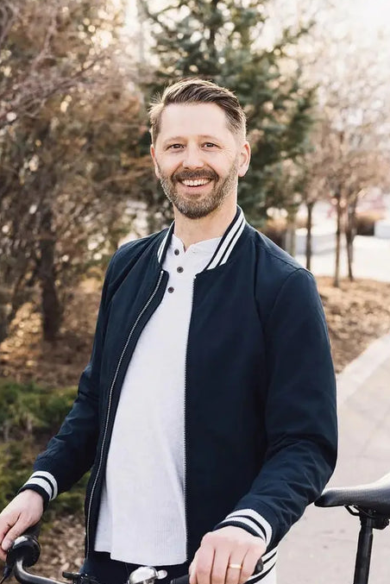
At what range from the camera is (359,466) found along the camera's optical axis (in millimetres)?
6152

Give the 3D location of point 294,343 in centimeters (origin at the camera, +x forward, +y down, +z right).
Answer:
(180, 11, 20)

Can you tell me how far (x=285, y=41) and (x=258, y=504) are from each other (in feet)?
27.7

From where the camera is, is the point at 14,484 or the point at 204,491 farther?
the point at 14,484

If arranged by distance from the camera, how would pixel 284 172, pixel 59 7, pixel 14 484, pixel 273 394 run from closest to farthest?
pixel 273 394
pixel 14 484
pixel 59 7
pixel 284 172

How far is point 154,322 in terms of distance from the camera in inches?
78.2

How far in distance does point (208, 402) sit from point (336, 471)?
4.42 meters

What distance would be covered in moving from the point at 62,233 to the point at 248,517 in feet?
23.2

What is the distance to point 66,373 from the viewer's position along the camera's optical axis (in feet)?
27.4

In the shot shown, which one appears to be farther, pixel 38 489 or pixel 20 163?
pixel 20 163

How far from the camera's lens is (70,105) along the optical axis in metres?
7.87

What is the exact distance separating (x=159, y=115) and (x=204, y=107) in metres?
0.14

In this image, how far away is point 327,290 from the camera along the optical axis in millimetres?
15310

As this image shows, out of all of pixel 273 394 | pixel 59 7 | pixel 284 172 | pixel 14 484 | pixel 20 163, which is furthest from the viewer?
pixel 284 172

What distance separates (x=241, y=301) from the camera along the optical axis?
1879mm

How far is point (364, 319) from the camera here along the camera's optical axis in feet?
41.5

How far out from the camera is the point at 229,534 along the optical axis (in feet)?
5.00

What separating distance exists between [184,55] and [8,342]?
135 inches

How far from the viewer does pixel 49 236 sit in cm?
821

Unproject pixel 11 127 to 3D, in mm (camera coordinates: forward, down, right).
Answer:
(7363, -1372, -1528)

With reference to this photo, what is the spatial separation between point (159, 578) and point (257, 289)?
63cm

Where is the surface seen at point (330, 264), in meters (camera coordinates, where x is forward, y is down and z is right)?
(20.60, -0.64, 3.16)
